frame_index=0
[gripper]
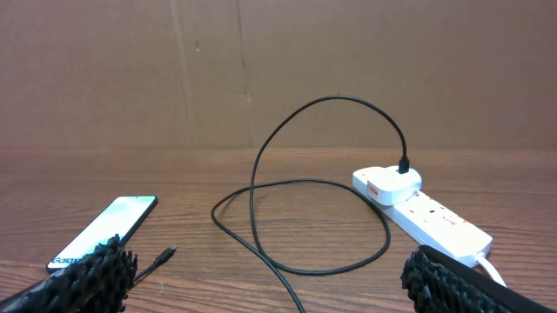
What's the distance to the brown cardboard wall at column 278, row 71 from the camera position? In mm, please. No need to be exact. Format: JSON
{"value_mm": 586}

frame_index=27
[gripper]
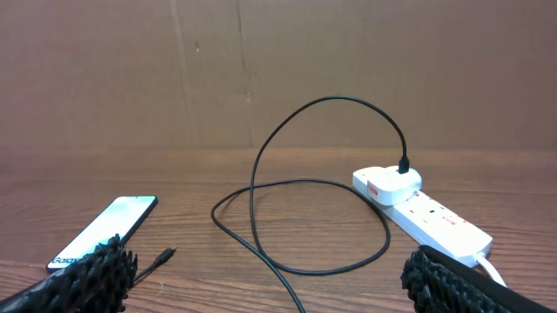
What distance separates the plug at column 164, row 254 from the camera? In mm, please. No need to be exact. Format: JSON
{"value_mm": 356}

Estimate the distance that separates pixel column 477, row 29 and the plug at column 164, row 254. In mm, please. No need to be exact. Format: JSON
{"value_mm": 629}

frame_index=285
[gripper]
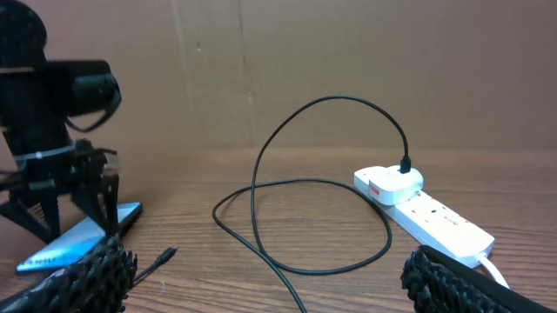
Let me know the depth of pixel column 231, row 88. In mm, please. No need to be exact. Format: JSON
{"value_mm": 617}

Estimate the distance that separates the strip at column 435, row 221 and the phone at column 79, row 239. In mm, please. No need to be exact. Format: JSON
{"value_mm": 450}

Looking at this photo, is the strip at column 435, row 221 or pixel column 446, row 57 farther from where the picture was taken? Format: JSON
{"value": "pixel column 446, row 57"}

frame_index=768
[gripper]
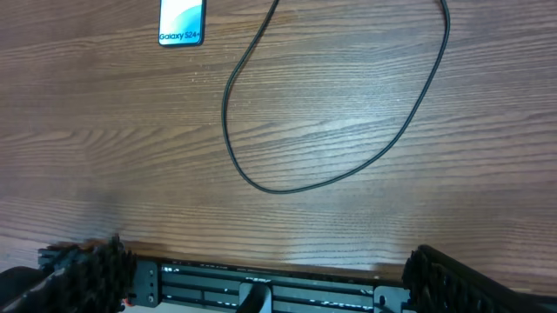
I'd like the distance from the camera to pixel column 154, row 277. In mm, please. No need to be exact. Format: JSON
{"value_mm": 413}

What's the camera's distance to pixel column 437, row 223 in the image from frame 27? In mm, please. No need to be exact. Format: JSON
{"value_mm": 344}

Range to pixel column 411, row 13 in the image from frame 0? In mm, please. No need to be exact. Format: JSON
{"value_mm": 507}

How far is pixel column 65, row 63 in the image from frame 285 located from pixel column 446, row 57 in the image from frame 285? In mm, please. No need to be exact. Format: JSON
{"value_mm": 599}

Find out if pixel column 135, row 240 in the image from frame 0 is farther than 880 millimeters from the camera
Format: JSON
{"value": false}

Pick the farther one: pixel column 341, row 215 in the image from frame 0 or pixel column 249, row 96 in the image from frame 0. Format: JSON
{"value": "pixel column 249, row 96 in the image from frame 0"}

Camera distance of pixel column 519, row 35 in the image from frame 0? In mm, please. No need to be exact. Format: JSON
{"value_mm": 493}

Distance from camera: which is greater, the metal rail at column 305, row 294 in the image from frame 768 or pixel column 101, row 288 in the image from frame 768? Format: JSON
{"value": "metal rail at column 305, row 294 in the image from frame 768"}

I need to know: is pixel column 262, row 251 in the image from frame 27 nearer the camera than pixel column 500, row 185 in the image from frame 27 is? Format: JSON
{"value": true}

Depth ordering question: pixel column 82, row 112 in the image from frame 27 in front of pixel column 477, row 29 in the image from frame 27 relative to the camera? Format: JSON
{"value": false}

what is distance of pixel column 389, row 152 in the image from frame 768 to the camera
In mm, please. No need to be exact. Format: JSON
{"value_mm": 351}

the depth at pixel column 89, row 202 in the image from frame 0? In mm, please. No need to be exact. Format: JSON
{"value_mm": 494}

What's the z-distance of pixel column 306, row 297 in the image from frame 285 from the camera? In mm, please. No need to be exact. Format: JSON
{"value_mm": 293}

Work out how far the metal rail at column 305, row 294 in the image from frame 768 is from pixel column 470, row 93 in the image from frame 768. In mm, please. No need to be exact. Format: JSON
{"value_mm": 316}

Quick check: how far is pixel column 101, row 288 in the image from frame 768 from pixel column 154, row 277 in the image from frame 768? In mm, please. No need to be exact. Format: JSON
{"value_mm": 387}

